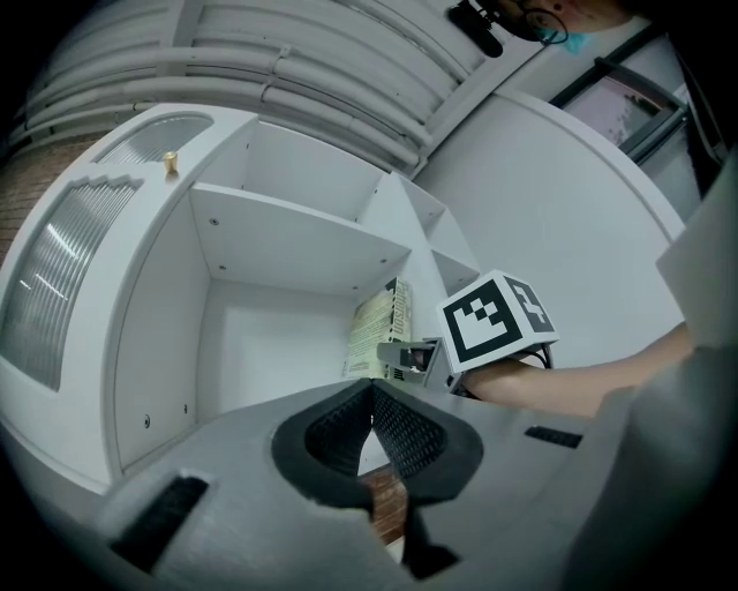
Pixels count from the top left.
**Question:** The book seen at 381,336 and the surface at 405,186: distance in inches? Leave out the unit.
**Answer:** 19.0

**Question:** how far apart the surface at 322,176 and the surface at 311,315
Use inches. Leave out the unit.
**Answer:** 15.8

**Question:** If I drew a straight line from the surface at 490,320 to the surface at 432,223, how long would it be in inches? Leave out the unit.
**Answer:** 25.2

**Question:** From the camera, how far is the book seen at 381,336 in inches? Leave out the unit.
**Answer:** 11.3

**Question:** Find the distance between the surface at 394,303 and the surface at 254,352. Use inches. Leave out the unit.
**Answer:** 11.7

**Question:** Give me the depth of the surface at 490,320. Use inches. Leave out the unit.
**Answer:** 4.5

